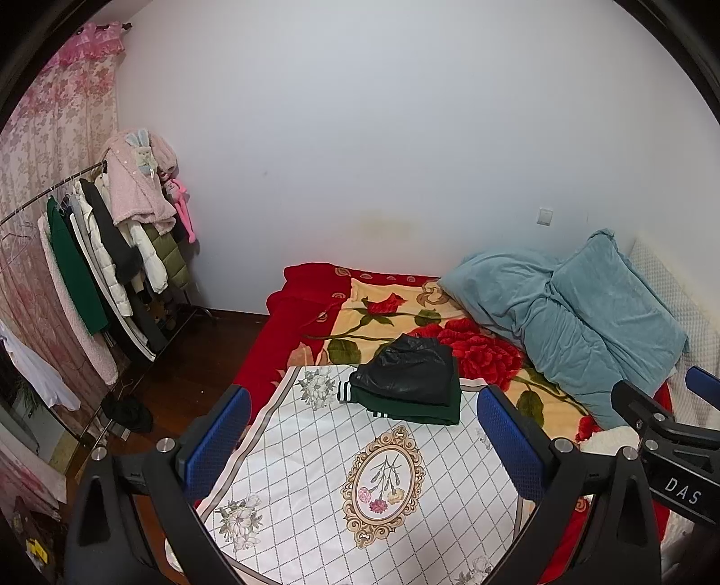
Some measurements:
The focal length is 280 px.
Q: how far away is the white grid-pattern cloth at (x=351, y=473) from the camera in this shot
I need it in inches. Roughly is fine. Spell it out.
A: twenty-five inches
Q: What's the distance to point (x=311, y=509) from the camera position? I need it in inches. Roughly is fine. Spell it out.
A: twenty-one inches
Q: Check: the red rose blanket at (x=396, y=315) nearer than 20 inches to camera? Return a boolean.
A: false
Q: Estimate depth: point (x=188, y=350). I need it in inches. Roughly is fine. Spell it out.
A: sixty-five inches
